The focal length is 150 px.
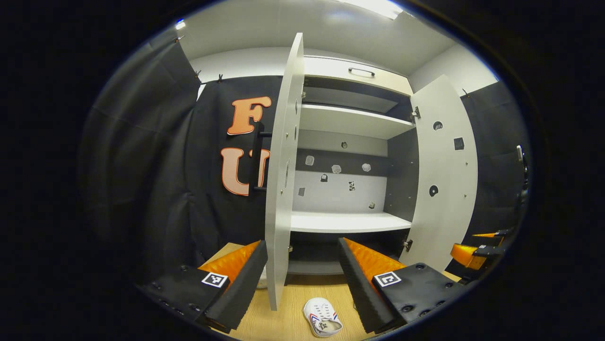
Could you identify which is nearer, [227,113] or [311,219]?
[311,219]

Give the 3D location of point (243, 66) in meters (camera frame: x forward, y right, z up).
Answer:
(0.854, -0.473, 0.961)

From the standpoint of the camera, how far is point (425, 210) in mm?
374

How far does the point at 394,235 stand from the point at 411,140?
19.03 inches

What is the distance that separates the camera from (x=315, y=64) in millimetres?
479

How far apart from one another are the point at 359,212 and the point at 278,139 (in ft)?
2.046

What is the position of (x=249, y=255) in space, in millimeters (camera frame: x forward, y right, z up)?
(113, -48, -87)

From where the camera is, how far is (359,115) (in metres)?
0.515

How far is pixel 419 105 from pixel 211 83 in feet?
4.389

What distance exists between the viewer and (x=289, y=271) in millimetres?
408

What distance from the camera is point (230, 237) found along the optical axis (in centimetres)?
79.5

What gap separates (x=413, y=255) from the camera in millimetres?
348

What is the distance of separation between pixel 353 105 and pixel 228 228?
43.24 inches

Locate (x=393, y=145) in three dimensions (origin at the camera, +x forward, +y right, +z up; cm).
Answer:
(66.8, 47.1, 15.4)

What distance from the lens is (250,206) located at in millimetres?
817

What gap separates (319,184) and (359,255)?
592 millimetres

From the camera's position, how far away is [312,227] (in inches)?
16.81

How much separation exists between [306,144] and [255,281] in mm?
665

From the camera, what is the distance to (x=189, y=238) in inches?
25.45

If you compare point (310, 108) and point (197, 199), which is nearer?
point (310, 108)
